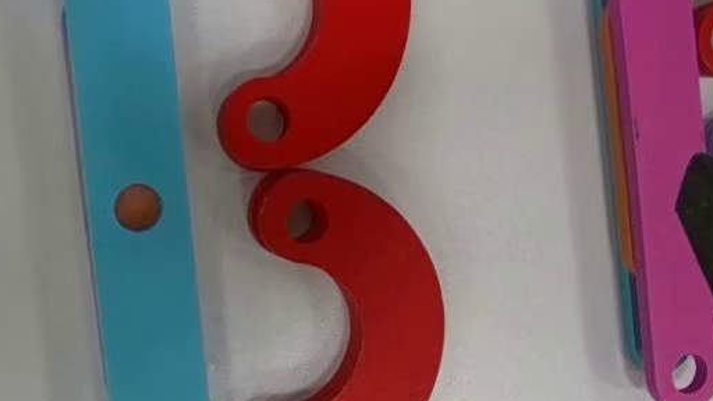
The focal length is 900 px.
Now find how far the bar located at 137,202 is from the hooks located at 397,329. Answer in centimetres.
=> ~6.4 centimetres
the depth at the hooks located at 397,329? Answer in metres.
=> ~0.200 metres
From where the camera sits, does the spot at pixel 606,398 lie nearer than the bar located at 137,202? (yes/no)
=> No
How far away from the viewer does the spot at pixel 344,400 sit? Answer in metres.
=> ~0.196 metres
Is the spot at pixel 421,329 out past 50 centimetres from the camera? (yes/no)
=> No
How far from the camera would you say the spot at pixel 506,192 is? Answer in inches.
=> ~8.5 inches
